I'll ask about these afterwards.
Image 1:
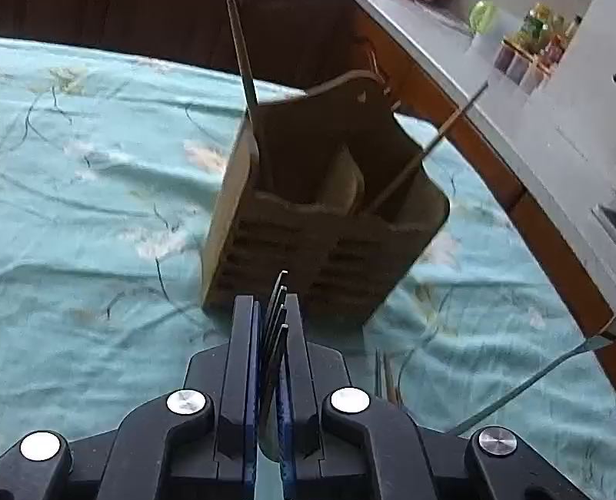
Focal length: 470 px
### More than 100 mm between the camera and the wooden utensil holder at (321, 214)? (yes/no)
Yes

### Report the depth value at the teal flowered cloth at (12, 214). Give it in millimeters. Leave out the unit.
327

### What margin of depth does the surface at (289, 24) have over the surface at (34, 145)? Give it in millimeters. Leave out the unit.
958

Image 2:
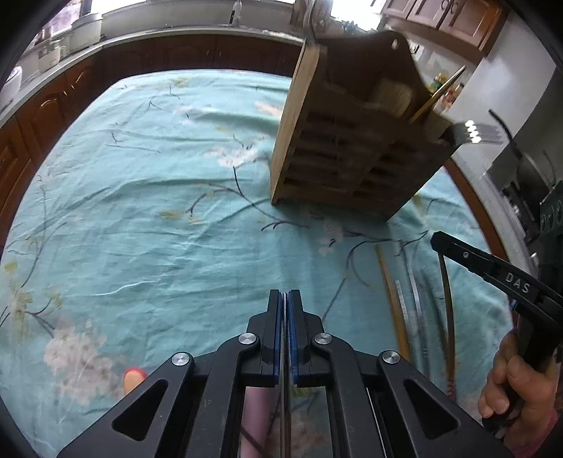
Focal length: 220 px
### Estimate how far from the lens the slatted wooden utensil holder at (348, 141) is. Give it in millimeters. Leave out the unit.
140

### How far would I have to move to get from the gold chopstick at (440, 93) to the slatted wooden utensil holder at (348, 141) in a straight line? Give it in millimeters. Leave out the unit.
137

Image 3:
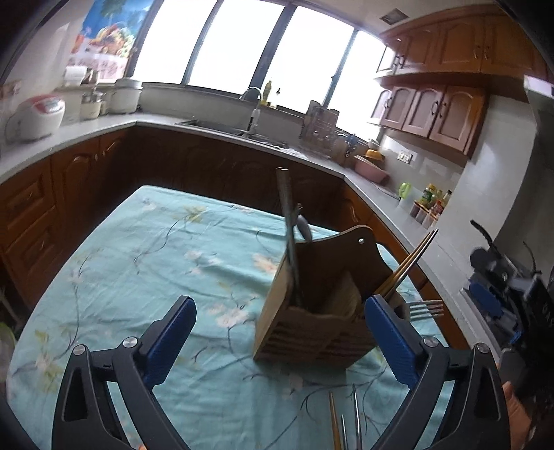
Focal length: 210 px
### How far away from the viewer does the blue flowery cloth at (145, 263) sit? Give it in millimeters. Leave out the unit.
291

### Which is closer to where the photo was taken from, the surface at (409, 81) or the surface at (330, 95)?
surface at (409, 81)

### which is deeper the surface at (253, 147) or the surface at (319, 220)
surface at (319, 220)

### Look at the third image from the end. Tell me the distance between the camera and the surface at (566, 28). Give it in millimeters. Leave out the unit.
1169

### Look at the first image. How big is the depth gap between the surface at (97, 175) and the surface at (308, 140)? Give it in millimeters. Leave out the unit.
70

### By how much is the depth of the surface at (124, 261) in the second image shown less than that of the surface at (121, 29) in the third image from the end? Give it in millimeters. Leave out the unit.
1086

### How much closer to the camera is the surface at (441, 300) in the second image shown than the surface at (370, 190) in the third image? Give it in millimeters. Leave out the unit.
1006

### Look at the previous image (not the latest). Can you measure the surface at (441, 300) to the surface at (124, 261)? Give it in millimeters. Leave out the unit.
310

